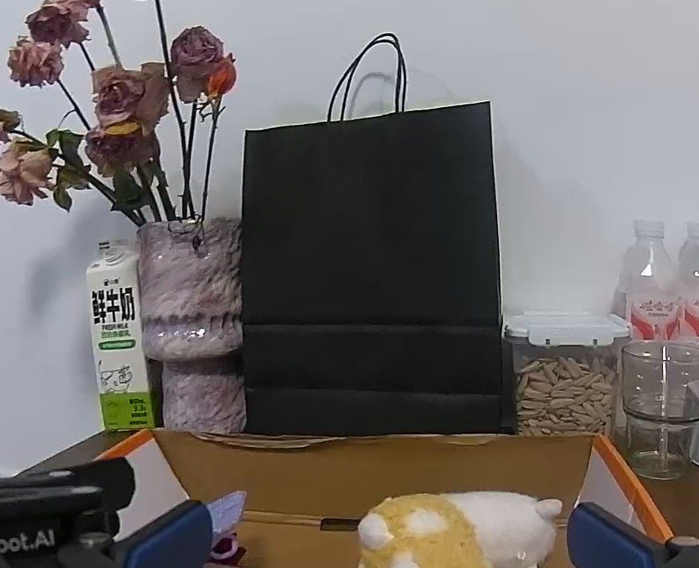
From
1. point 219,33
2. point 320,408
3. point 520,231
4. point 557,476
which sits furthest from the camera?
point 219,33

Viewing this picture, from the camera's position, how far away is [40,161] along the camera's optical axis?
516 mm

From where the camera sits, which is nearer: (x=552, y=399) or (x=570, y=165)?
(x=552, y=399)

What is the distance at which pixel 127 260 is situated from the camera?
2.051 ft

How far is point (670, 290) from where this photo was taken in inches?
19.32

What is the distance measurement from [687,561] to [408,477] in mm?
300

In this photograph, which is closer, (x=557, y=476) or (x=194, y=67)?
(x=557, y=476)

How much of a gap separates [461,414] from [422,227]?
0.17 metres

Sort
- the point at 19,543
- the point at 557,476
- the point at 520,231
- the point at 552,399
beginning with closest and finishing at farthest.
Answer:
the point at 19,543 < the point at 557,476 < the point at 552,399 < the point at 520,231

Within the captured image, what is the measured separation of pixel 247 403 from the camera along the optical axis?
0.55m

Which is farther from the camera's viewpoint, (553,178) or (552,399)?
(553,178)

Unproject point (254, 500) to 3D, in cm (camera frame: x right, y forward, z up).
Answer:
(-7.3, 38.2, -15.9)

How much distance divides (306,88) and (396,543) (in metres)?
0.54

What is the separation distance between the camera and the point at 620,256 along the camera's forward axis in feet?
1.79

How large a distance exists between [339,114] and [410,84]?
3.51 inches

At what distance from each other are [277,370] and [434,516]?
0.998 ft

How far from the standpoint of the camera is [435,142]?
48.5 centimetres

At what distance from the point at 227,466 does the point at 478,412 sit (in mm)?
232

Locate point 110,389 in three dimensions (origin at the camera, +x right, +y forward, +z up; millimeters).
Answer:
(-299, 625, -121)

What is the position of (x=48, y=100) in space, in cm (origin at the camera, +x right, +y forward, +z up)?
(-49.3, 76.6, 32.0)

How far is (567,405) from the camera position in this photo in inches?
18.29

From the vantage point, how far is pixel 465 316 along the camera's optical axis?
0.48 metres

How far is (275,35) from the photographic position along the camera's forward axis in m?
0.64
